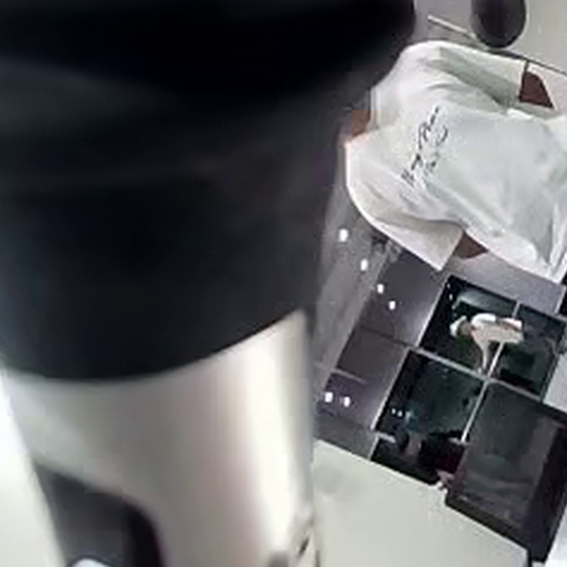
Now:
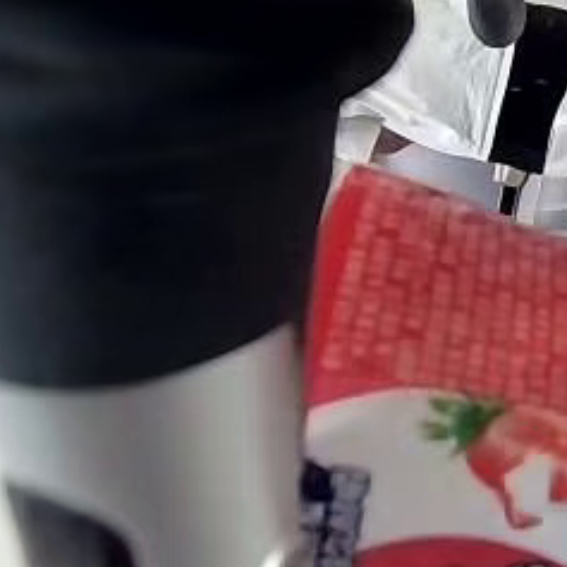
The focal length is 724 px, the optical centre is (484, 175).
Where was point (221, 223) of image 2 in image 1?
on the gripper
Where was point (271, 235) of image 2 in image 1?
on the gripper
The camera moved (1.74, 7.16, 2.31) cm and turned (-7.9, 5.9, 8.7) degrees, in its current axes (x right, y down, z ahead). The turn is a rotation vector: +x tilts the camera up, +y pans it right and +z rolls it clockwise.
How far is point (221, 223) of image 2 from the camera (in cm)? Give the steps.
Match in image 1: it moves with the camera, so can't triangulate
Depth ~ 6.1 cm
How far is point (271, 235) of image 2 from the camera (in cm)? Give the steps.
Match in image 1: it moves with the camera, so can't triangulate
Depth ~ 6.5 cm
